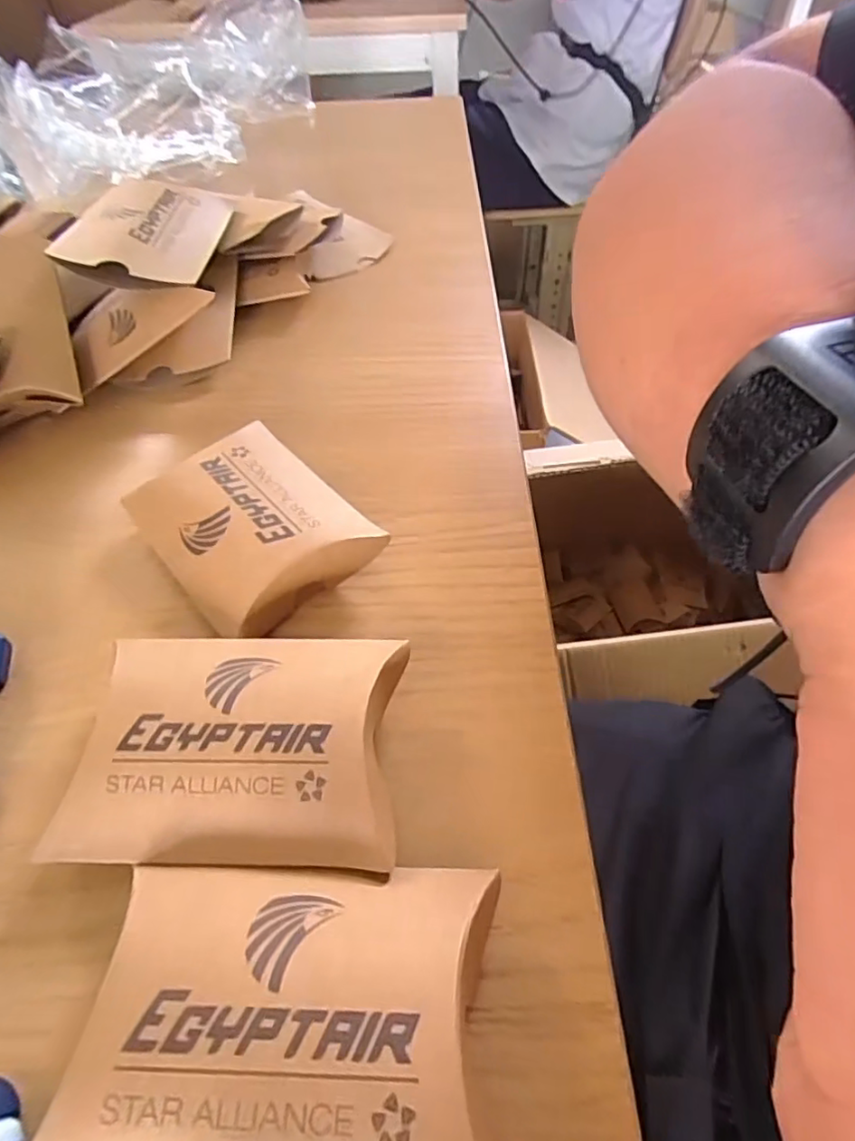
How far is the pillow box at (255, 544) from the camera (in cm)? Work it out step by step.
Endpoints: (181, 590), (331, 487)
Real span ≈ 5.8 cm
Apparent span = √((331 - 181)² + (590 - 487)²) = 182 px
Focal length ≈ 590 px
Distance = focal length · real span / apparent span = 590 · 5.8 / 182 = 18.8 cm
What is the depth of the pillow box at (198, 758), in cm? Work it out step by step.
Endpoints: (34, 851), (394, 862)
Real span ≈ 8.7 cm
Apparent span = √((394 - 34)² + (862 - 851)²) = 360 px
Distance = focal length · real span / apparent span = 590 · 8.7 / 360 = 14.3 cm
